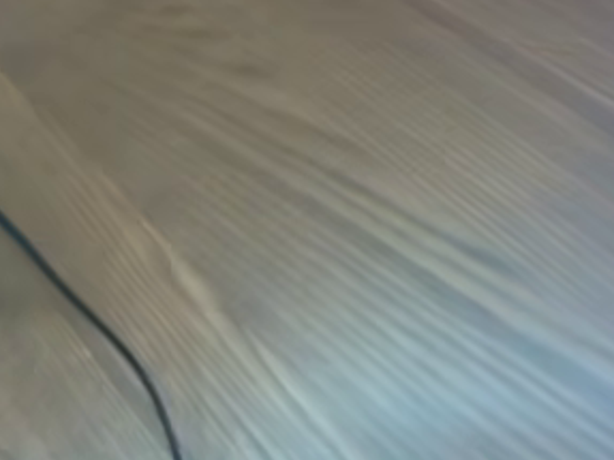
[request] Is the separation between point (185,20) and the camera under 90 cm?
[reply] yes
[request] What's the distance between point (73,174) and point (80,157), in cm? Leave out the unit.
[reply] 1.3
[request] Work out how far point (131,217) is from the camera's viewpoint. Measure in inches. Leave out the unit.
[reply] 17.4
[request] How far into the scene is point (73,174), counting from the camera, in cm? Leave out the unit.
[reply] 46.4
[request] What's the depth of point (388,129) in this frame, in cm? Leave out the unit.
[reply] 42.4
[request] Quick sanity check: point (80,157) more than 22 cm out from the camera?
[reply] yes
